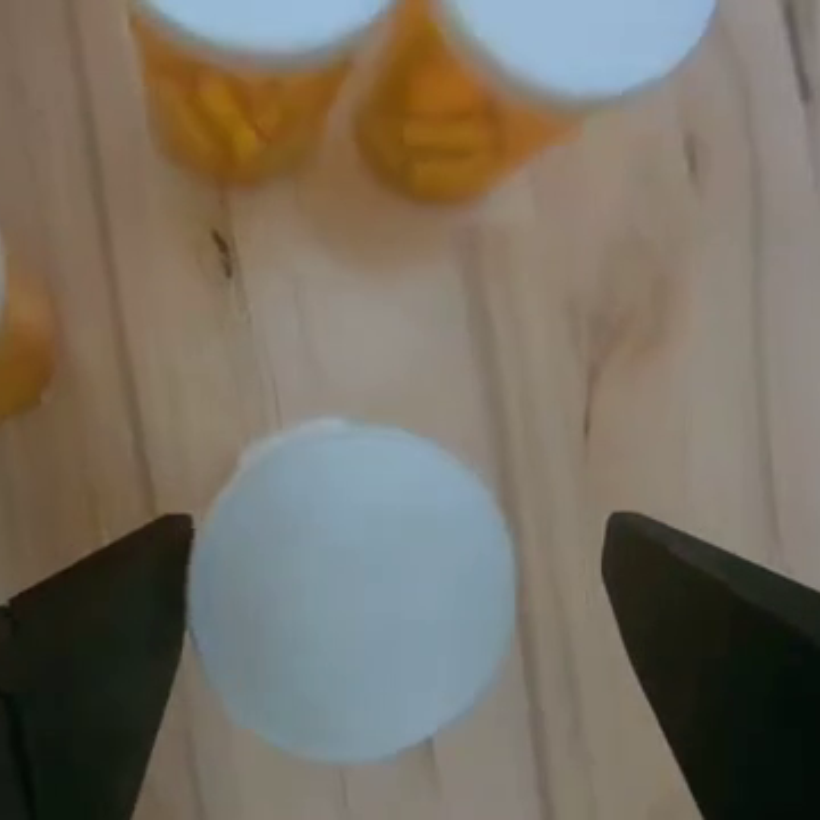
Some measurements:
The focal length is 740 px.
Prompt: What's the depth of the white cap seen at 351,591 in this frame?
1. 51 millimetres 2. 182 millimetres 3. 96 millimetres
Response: 3. 96 millimetres

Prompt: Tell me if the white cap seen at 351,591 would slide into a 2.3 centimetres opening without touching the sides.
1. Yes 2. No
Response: 2. No

